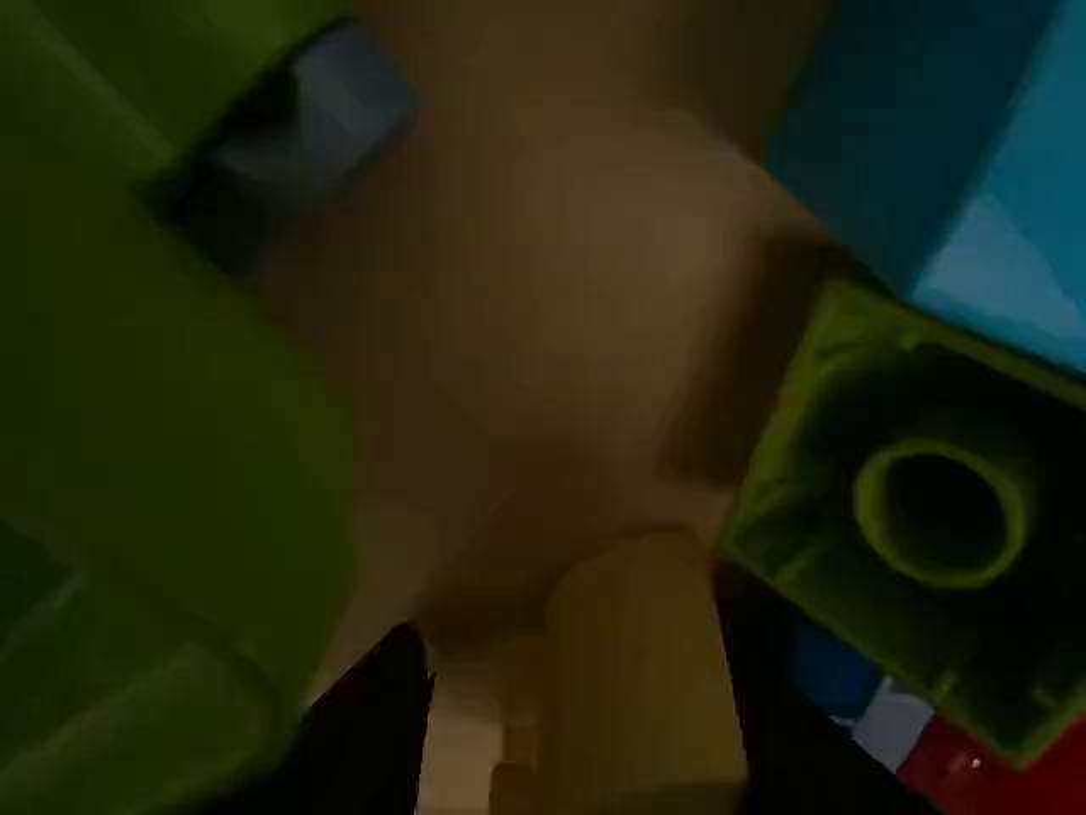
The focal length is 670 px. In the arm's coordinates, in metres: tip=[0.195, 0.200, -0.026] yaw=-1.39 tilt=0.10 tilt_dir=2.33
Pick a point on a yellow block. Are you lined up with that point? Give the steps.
Yellow block: pixel (643, 681)
Going straight down, the gripper lands at: (561, 654)
Gap right in the image: about 0.010 m
Gap up in the image: about 0.021 m (measured parallel to the ground, though from here the point appears below the landing spot)
Image right, in the arm's axes = (cos(yaw), sin(yaw)) = (cos(-1.39), sin(-1.39)) = (0.180, -0.984)
Image up, in the arm's axes = (-sin(yaw), cos(yaw)) = (0.984, 0.180)
Move = gap right * image right + gap up * image up = 0.010 * (0.180, -0.984) + 0.021 * (0.984, 0.180) = (0.022, -0.006) m
Target = tip + move = (0.195, 0.200) + (0.022, -0.006) = (0.217, 0.194) m
Distance to move = sqrt(0.022^2 + (-0.006)^2) = 0.023 m
Lined up (within 0.02 m)? 0.023 >= 0.02, so no
